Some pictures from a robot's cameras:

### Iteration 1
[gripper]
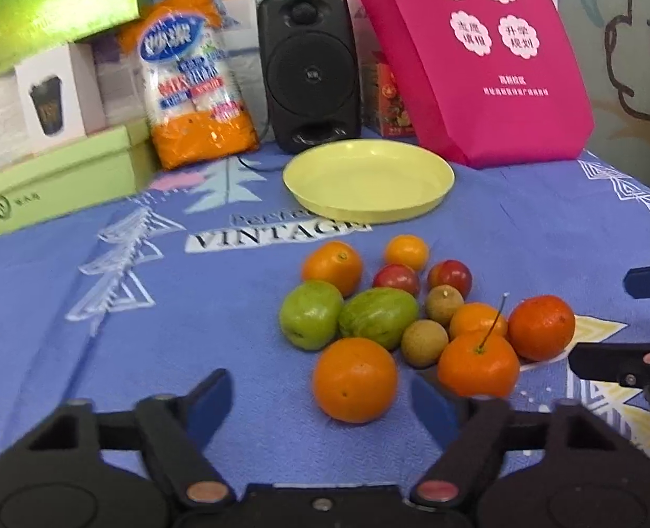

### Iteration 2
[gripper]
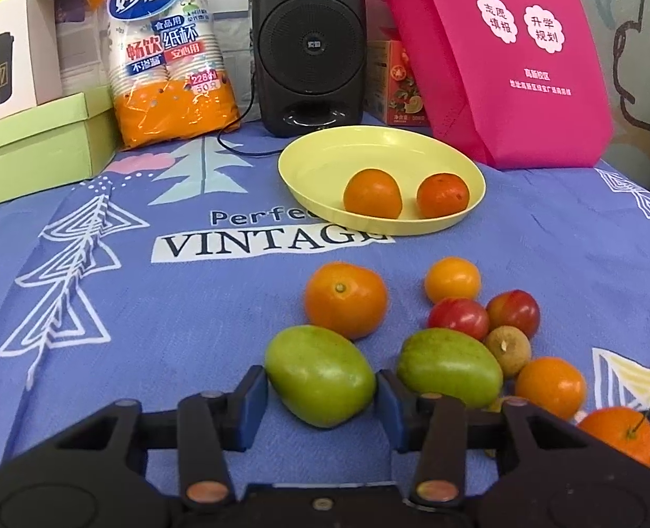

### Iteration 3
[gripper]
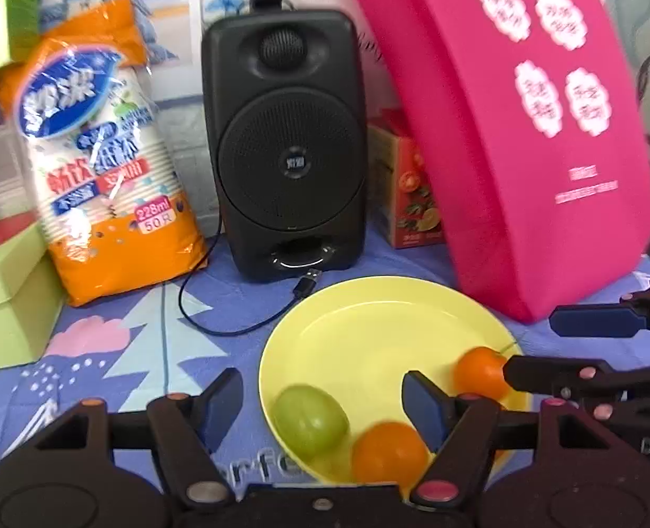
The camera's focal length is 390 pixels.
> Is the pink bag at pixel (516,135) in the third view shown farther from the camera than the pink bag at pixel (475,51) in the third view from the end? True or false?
false
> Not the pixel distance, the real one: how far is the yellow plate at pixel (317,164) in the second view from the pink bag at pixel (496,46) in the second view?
0.255 metres
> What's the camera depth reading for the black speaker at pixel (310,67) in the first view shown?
0.470 metres
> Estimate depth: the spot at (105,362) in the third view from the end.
0.232 metres
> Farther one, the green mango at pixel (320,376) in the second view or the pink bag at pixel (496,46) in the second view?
the pink bag
